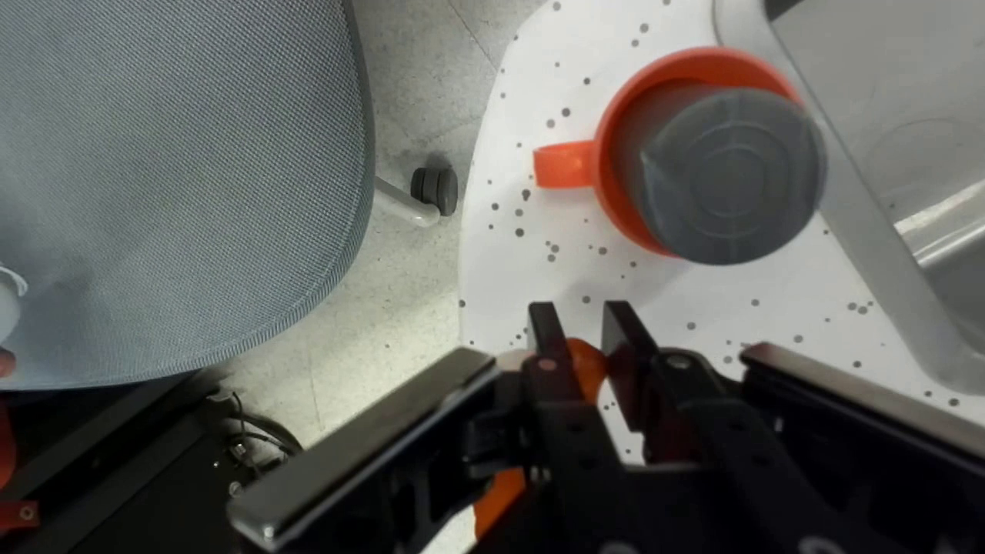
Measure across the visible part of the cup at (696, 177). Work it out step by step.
Real span ~ 5.6 cm
Opposite edges: (626, 84), (756, 257)
Span in pixels = sqrt((756 - 626)**2 + (257 - 84)**2) = 216 px
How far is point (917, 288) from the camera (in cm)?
18.5
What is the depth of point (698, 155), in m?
0.128
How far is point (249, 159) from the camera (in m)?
0.325
